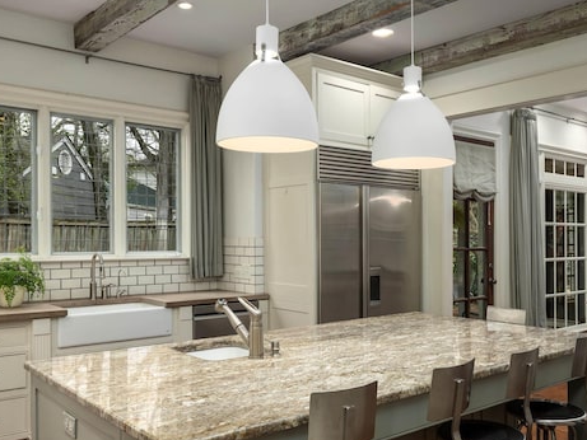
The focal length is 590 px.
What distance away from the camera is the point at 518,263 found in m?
6.65

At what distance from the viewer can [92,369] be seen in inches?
91.8

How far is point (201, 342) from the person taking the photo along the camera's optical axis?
116 inches

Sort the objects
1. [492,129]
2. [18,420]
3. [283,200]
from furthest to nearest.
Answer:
[492,129]
[283,200]
[18,420]

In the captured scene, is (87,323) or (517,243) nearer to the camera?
(87,323)

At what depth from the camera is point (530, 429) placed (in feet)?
8.53

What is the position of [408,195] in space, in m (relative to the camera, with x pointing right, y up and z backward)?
(1.04, 0.22, -5.36)

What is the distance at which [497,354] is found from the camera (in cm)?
263

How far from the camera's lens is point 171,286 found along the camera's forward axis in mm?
5283

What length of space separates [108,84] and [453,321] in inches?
131

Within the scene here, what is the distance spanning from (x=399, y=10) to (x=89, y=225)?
2.96 meters

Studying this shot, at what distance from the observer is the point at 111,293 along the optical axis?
16.1 ft

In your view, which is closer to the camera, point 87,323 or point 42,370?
point 42,370

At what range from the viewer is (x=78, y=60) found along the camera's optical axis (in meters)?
4.80

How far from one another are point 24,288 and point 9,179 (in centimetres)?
95

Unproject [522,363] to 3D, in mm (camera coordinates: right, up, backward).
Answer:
(947, -592, -2405)

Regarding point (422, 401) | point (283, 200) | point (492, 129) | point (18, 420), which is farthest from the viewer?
point (492, 129)

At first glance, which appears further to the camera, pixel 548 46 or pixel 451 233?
pixel 451 233

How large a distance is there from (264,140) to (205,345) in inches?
41.4

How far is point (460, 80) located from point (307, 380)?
12.4 feet

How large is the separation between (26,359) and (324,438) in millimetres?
2862

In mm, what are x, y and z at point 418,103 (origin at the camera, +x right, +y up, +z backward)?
(605, 563, -2876)

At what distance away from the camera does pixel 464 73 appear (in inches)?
202
